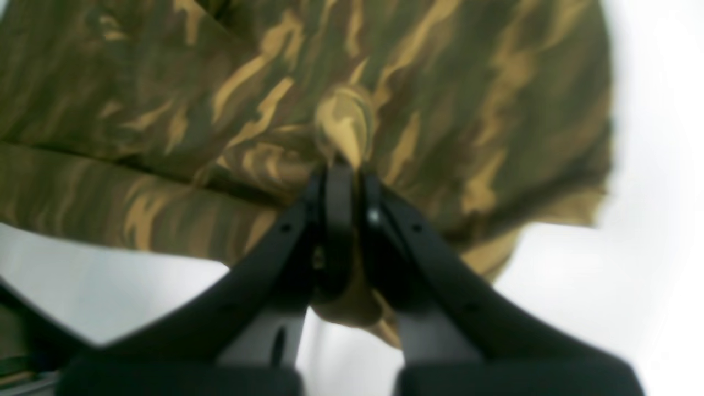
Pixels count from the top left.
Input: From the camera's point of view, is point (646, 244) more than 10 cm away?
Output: Yes
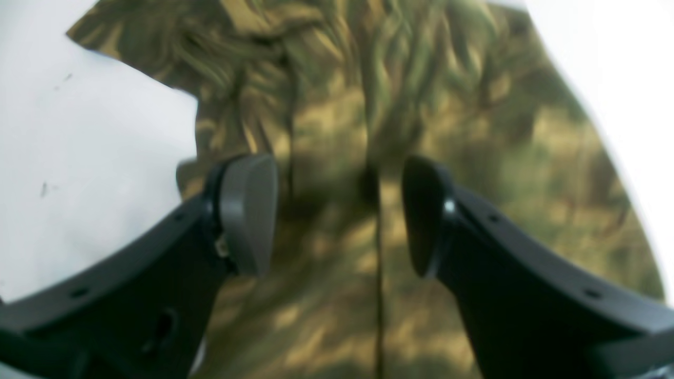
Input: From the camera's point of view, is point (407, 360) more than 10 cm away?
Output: Yes
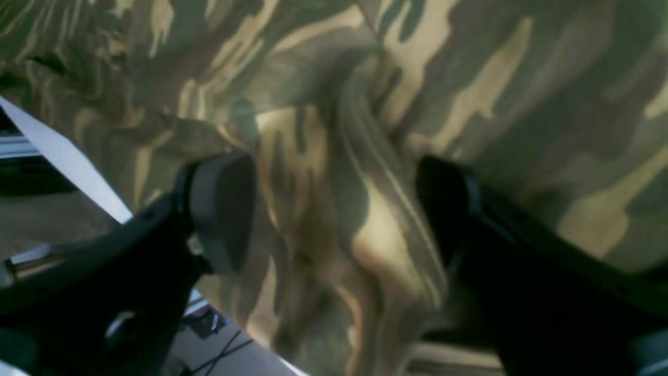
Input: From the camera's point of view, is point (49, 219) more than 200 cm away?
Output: No
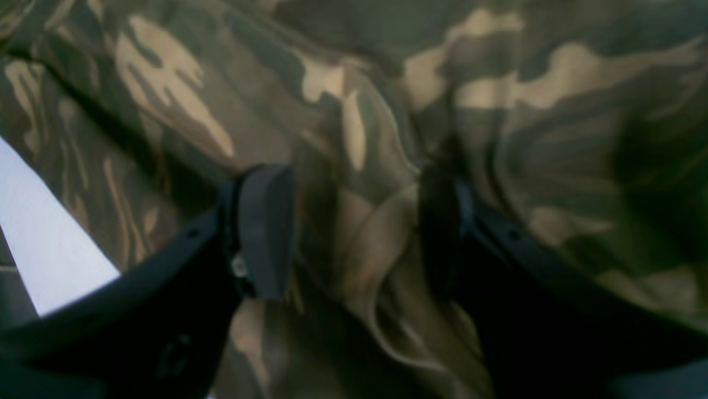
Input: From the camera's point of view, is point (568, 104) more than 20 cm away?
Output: No
